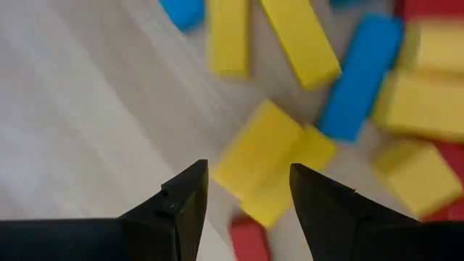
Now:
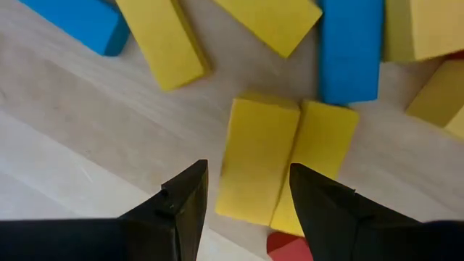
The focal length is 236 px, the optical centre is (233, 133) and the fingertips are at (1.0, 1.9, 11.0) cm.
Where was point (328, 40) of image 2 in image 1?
[337, 91]
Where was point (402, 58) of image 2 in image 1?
[379, 119]
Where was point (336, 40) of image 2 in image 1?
[342, 90]
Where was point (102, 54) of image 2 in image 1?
[175, 25]
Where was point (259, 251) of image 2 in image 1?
[222, 230]
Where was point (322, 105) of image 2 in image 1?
[316, 131]
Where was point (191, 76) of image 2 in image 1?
[233, 68]
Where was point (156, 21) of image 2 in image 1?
[228, 21]
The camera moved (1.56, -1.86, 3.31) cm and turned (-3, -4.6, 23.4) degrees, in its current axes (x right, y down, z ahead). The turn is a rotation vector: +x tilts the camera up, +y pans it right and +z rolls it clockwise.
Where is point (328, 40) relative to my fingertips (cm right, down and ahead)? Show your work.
Match in image 1: (337, 91)
Lens distortion: small
Corrected for the turn = (337, 91) rotated by (3, 4.6, -23.4) degrees = (332, 33)
Parallax in y = 33 - 40 = -7 px, too small to triangulate
Depth by eye ≈ 10.5 cm
Right of the camera = (x - centre x) × depth / focal length = (328 - 233) × 10.5 / 236 = 4.2 cm
Down from the camera = (y - centre y) × depth / focal length = (40 - 133) × 10.5 / 236 = -4.1 cm
From the fingertips = (right, down, depth) - fingertips = (4.2, -4.1, 10.5) - (1.0, 1.9, 11.0) = (3.2, -6.0, -0.5) cm
Between the fingers? no
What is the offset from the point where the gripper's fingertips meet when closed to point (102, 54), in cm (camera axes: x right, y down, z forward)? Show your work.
Match in image 1: (175, 25)
Lens distortion: small
Corrected for the turn = (175, 25) rotated by (3, 4.6, -23.4) degrees = (153, 41)
Parallax in x = 153 - 102 = 51 px
Pixels from centre = 153 - 233 = -80 px
Depth = (focal length × move right - pixels from centre × move ahead) / parallax = (236 × 1.56 - (-80) × 3.31) / 51 = (368.16 - (-264.8)) / 51 = 632.96 / 51 = 12.4 cm
Right of the camera = (x - centre x) × depth / focal length = (102 - 233) × 12.4 / 236 = -6.9 cm
Down from the camera = (y - centre y) × depth / focal length = (54 - 133) × 12.4 / 236 = -4.2 cm
From the fingertips = (right, down, depth) - fingertips = (-6.9, -4.2, 12.4) - (1.0, 1.9, 11.0) = (-7.9, -6.1, 1.4) cm
Between the fingers? no
